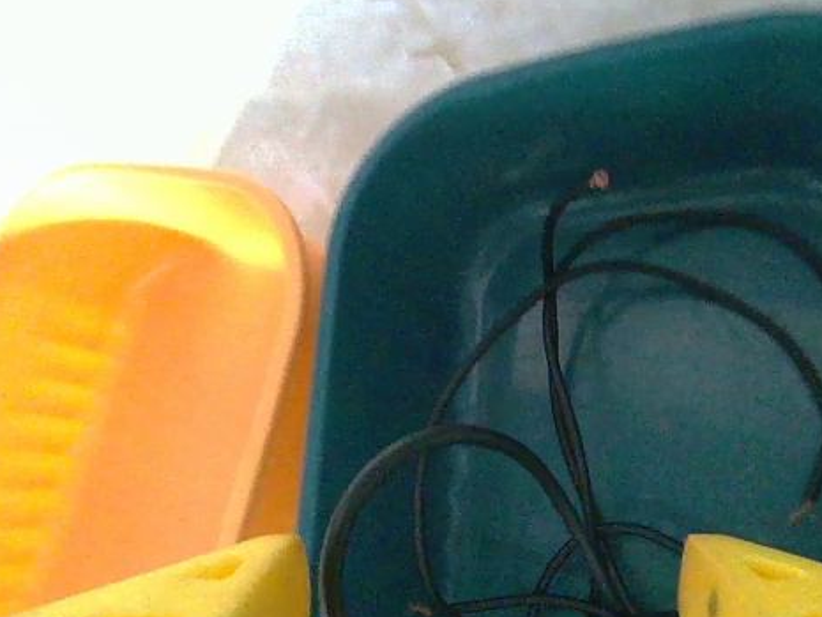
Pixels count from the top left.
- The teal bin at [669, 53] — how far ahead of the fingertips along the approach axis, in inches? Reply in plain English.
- Only counting the approach direction, the teal bin at [669, 53] is forward of the fingertip plane by 5 inches.
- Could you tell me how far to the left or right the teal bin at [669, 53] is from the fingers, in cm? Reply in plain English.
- To line the gripper up with the teal bin at [669, 53], it needs to move 5 centimeters to the right.
